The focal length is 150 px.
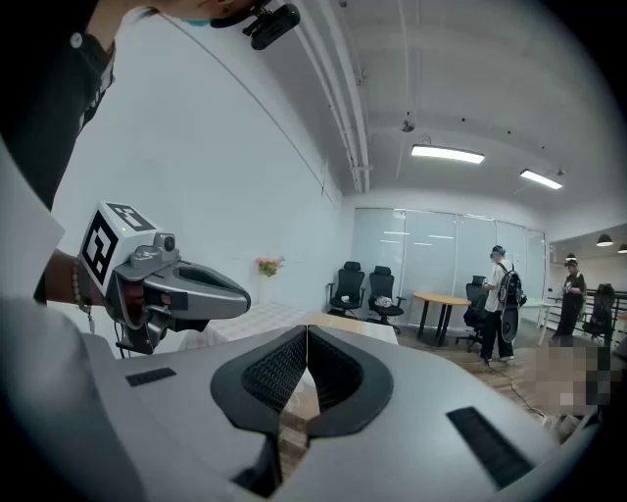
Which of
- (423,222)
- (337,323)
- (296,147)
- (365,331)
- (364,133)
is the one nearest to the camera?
(365,331)

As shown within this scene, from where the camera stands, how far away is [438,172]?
7.880 feet

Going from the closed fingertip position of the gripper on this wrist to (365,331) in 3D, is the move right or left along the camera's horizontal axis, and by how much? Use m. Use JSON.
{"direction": "right", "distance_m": 0.307}

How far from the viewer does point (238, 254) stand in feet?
2.687

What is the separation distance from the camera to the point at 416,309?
247.0cm

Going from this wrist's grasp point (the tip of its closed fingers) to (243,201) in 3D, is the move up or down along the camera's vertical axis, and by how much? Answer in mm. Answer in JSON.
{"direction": "up", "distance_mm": 351}

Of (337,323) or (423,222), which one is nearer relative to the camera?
(337,323)

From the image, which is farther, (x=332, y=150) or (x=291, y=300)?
(x=332, y=150)

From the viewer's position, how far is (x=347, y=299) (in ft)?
8.253

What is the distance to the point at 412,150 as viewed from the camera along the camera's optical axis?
1.632m

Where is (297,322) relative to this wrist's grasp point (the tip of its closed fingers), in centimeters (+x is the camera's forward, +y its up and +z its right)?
(66.5, -33.8, -7.6)

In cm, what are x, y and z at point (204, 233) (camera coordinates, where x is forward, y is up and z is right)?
(61.1, 8.3, -51.3)

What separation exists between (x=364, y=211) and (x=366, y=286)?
5.074ft

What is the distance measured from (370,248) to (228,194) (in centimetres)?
271.1

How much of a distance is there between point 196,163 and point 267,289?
91.0 cm

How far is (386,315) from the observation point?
82.25 inches

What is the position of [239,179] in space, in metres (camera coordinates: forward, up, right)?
(0.761, 0.414, -0.422)

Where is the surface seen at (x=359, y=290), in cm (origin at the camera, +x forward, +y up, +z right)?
(259.9, -72.3, 85.4)

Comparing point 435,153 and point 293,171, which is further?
point 435,153

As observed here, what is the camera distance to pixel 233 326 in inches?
23.19

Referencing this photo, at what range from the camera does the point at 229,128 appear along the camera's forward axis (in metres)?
0.619

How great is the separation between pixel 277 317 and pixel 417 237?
2950 mm

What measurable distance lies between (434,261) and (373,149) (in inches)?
100.32

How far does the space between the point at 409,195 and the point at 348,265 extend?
1.949 m

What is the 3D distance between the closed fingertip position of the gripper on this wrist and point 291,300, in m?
1.418

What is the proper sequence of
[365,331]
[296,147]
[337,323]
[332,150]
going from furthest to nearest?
[332,150]
[296,147]
[337,323]
[365,331]

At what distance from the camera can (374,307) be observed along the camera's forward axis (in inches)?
91.62
